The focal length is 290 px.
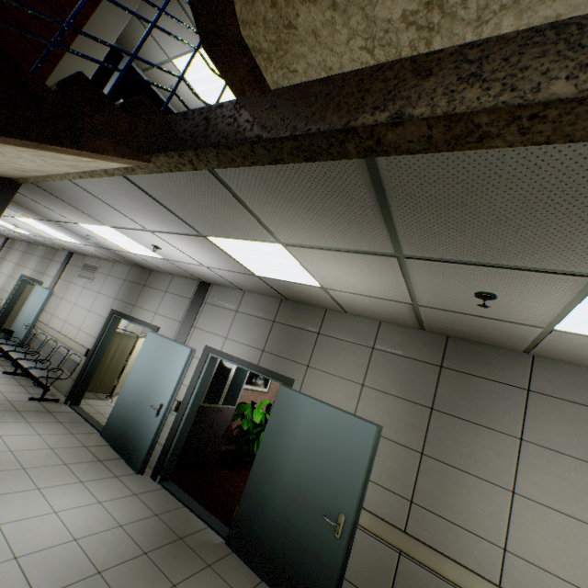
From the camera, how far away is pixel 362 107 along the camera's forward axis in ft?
3.48

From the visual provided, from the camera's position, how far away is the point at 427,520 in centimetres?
299

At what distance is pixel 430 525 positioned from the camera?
296 centimetres

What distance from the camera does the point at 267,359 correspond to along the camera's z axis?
14.8 feet

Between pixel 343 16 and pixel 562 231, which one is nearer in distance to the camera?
pixel 343 16

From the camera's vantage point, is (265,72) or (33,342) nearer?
(265,72)

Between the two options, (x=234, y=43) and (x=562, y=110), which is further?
(x=234, y=43)

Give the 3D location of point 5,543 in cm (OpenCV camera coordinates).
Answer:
(-263, 228, 269)

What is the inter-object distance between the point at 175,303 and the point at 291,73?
536 centimetres

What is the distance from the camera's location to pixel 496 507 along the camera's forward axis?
280 cm

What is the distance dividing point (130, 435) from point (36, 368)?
127 inches

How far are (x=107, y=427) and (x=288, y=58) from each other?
6352 mm

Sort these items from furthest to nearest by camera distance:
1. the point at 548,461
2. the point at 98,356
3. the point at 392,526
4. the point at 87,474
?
the point at 98,356 > the point at 87,474 > the point at 392,526 > the point at 548,461

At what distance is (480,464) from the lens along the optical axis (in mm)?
2963

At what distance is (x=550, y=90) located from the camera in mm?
771

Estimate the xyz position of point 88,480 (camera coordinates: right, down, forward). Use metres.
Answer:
(-2.81, 2.55, 4.03)

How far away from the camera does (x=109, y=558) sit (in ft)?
9.61

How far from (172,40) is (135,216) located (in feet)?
13.0

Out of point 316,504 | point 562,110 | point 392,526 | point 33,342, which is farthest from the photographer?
point 33,342

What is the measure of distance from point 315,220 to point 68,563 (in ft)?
12.5

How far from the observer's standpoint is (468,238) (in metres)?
1.57

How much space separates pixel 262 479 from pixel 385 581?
1636mm

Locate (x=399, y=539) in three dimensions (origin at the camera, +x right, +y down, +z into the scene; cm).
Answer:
(107, 250, 299)
